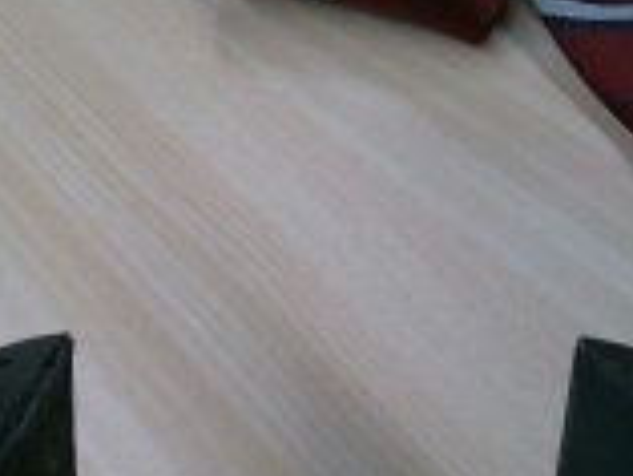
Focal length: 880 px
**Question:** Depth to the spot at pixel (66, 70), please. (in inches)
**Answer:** 8.0 inches

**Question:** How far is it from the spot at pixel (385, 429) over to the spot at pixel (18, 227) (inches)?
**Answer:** 3.6 inches

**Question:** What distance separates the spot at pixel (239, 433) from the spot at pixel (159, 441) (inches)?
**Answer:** 0.6 inches

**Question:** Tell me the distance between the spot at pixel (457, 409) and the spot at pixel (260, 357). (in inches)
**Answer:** 1.5 inches

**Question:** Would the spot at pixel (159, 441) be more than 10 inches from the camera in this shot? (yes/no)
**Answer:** No

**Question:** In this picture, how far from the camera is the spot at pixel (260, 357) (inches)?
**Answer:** 6.7 inches

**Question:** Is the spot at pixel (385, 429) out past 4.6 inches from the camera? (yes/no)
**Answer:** Yes

